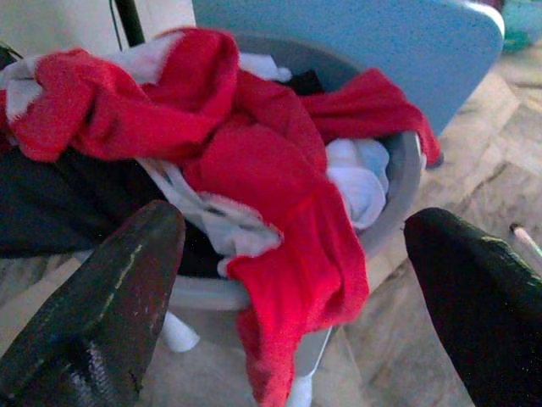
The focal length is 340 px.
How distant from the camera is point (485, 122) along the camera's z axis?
3.796 ft

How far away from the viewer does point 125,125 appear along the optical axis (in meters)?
0.213

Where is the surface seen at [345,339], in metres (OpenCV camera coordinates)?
(0.161, 0.305, 0.745)

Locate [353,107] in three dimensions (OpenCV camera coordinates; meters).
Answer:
(0.075, -0.086, 0.313)

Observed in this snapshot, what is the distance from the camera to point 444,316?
0.276 feet

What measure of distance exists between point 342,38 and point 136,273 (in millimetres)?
392

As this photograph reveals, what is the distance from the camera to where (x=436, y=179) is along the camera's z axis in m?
1.011

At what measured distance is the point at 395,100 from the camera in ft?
1.021

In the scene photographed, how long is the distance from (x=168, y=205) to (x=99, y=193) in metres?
0.156

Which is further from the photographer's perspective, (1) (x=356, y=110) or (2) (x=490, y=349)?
(1) (x=356, y=110)

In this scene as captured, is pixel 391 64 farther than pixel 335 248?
Yes

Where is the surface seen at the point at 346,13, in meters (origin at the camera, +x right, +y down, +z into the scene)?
(0.082, -0.207, 0.373)

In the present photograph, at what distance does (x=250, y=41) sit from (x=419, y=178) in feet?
0.828

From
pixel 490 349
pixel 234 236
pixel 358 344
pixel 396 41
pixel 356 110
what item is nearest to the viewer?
pixel 490 349

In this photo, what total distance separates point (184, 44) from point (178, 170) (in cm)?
10.0

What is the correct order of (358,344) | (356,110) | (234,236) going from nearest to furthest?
1. (234,236)
2. (356,110)
3. (358,344)

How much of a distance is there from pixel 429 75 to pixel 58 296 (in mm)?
405

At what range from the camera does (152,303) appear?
3.11 inches

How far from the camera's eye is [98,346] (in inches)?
2.26

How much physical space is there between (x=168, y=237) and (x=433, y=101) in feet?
1.256

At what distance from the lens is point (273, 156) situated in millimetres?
242

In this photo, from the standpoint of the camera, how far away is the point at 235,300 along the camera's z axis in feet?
0.611
